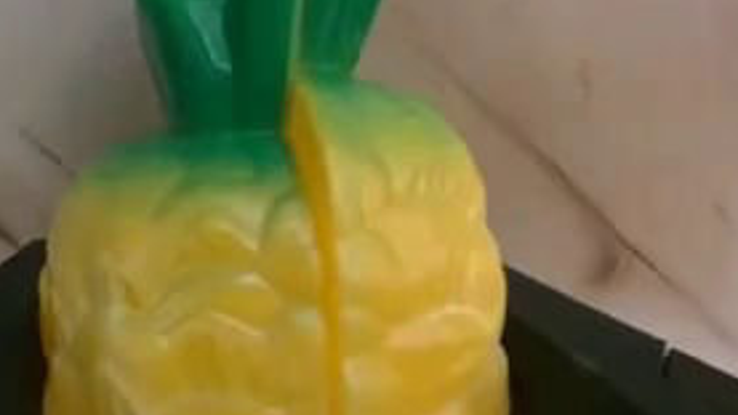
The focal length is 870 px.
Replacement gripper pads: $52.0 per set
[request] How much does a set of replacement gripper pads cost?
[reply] A set of replacement gripper pads costs $52.0.
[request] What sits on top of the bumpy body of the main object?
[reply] Shiny green leaves sit on top of the bumpy body.
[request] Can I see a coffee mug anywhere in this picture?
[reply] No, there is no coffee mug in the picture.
[request] From this vantage point, how far off is the surface at [608, 336]? Answer in a sentence.
[reply] The estimated depth of the surface at [608, 336] from the camera is 0.086 metres.
[request] The surface at [174, 179] is how far from the camera? Answer in a sentence.
[reply] In camera coordinates, the surface at [174, 179] has a depth of 0.074 metres.
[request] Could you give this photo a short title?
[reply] Toy pineapple with offset halves
[request] For my depth test, please say which of the surface at [78, 67] and the yellow toy pineapple located at [270, 360] is the farther object. Answer in a sentence.
[reply] Of the two, the surface at [78, 67] and the yellow toy pineapple located at [270, 360], the farther is the surface at [78, 67].
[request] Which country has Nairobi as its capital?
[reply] Nairobi is the capital of Kenya.
